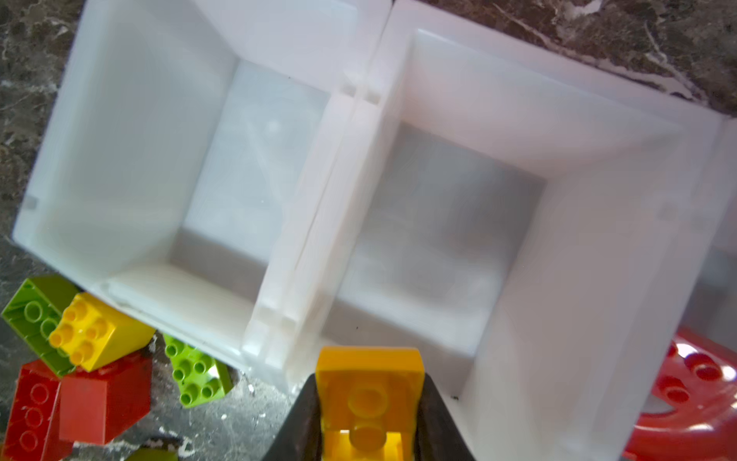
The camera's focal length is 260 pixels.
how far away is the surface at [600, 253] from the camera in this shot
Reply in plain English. 10.3 cm.
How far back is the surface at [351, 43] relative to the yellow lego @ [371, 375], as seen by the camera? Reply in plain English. It's 2.5 cm farther away.
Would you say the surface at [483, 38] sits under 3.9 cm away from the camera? No
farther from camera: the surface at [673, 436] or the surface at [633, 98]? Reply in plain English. The more distant is the surface at [673, 436].
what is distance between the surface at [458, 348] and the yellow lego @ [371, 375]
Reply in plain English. I get 11.3 cm.
